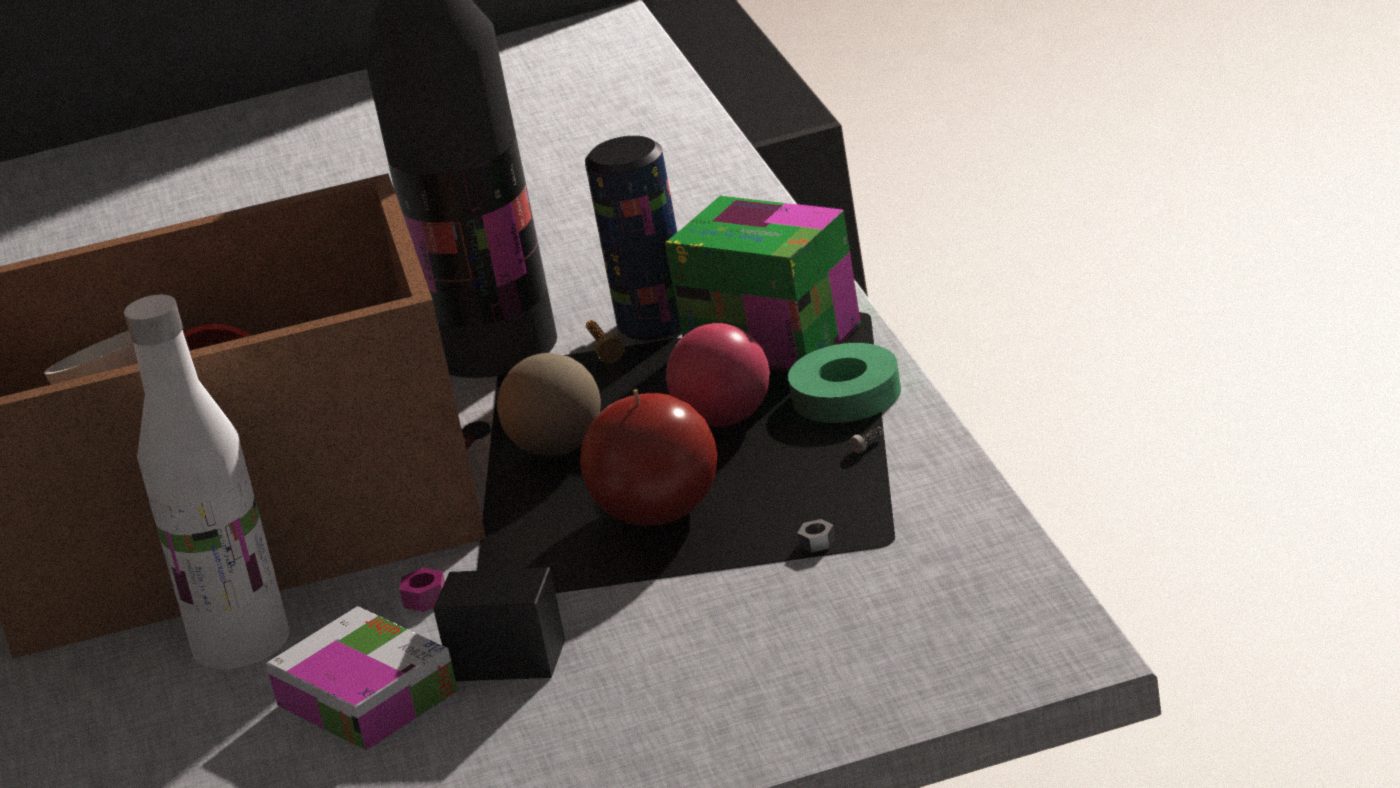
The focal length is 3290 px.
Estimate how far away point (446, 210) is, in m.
2.187
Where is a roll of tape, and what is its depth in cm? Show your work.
Position in the image: (844, 382)
Edge pixels: (791, 391), (898, 374)
Size in the image = √((898 - 791)² + (391 - 374)²) = 108 px
Physical size ≈ 6.9 cm
Distance = focal length × physical size / size in the image = 3290 × 6.9 / 108 = 210.2 cm
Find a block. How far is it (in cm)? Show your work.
Position in the image: (500, 624)
Edge pixels: (438, 627), (561, 621)
Size in the image = √((561 - 438)² + (627 - 621)²) = 123 px
Physical size ≈ 7.2 cm
Distance = focal length × physical size / size in the image = 3290 × 7.2 / 123 = 192.6 cm
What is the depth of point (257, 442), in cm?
199.4
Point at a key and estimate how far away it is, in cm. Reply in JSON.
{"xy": [475, 432], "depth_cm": 217.5}
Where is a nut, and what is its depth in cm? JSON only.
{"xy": [421, 589], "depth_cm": 199.2}
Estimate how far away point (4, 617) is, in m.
2.009
